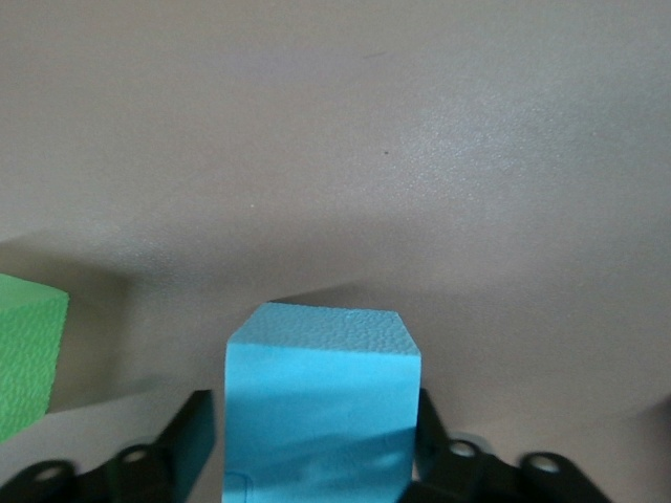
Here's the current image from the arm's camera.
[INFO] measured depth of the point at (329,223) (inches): 7.1
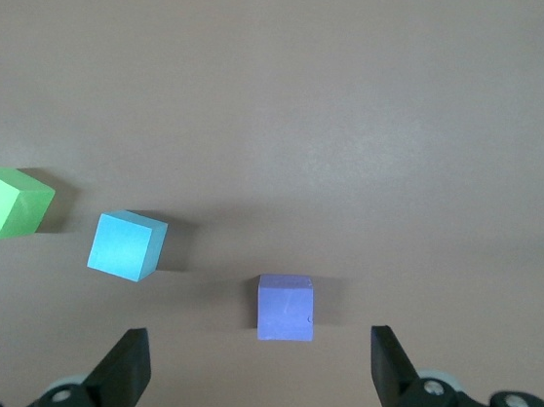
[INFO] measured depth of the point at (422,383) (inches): 4.2
